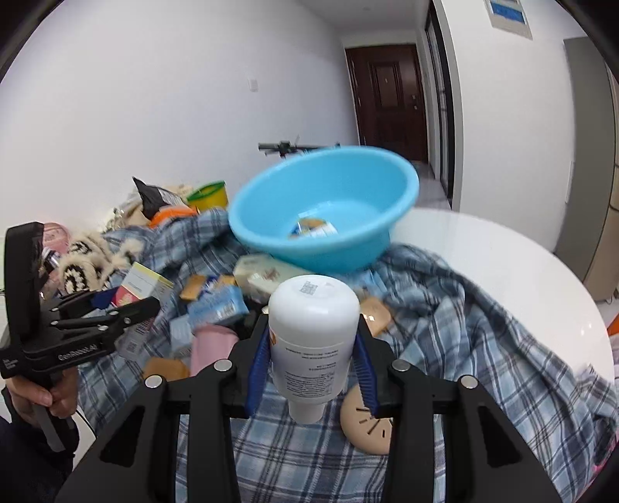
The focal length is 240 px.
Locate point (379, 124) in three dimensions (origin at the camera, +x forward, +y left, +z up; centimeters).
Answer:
(349.8, -122.7, 232.9)

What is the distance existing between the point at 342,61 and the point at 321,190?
12.211ft

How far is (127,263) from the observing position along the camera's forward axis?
377mm

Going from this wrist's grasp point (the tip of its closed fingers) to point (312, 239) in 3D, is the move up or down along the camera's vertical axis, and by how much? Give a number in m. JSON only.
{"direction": "up", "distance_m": 0.059}

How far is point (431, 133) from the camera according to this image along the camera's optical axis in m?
2.934

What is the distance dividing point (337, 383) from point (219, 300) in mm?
218

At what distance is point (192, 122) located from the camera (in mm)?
874

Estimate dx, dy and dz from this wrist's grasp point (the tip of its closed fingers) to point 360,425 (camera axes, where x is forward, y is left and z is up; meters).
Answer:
(0.037, -0.045, -0.108)

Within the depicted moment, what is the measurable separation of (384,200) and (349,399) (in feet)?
1.147

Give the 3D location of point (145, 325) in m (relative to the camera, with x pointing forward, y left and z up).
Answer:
(0.176, 0.150, -0.061)

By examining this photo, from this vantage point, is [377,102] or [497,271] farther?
[377,102]

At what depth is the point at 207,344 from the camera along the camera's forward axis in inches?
9.80

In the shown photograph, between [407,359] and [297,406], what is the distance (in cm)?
14.5

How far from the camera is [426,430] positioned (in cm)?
4.4

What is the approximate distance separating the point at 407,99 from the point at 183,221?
4.133 m

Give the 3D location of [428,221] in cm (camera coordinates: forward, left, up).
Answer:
(48.1, -27.1, 8.6)

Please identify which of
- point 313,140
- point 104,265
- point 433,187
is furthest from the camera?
point 433,187

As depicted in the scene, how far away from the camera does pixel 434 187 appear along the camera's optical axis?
2645 millimetres

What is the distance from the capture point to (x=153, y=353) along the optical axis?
268mm

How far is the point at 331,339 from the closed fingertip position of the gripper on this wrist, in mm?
41

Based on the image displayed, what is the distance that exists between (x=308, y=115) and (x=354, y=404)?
7.484 feet

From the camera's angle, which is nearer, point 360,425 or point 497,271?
point 360,425

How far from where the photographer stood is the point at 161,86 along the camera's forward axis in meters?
0.651

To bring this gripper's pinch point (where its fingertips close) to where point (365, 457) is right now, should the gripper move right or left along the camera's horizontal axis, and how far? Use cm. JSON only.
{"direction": "right", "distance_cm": 4.9}

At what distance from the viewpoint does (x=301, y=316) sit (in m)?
0.088

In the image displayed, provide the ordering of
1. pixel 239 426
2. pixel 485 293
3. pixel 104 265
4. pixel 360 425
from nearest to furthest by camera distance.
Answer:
pixel 360 425 → pixel 239 426 → pixel 485 293 → pixel 104 265

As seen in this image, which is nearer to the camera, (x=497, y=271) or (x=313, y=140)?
(x=497, y=271)
